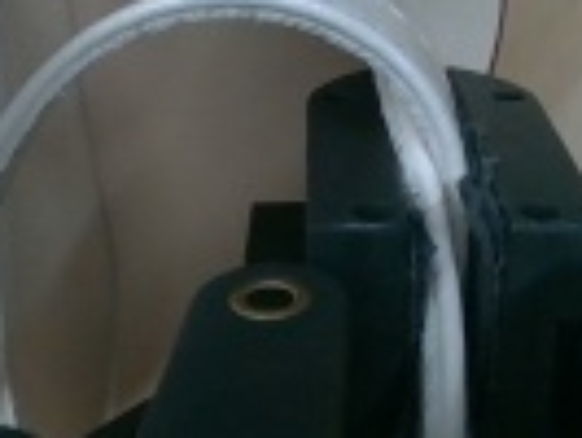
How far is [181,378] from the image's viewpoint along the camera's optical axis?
70 millimetres

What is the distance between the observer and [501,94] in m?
0.110

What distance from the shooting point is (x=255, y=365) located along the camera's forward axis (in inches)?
2.82

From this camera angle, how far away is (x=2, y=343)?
142mm

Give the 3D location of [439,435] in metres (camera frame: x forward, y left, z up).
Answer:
(0.086, -0.014, -0.019)

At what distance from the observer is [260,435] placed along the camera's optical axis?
6.4 centimetres

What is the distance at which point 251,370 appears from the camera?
0.071 m

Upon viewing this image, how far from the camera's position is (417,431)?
0.290ft

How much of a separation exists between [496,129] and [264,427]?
0.047m

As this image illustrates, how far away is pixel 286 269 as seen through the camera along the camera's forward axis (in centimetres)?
8.4

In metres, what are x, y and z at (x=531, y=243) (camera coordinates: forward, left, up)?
(0.082, -0.021, -0.002)

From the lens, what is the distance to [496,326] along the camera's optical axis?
84 millimetres

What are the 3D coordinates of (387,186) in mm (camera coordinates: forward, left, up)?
(91, -9, 3)
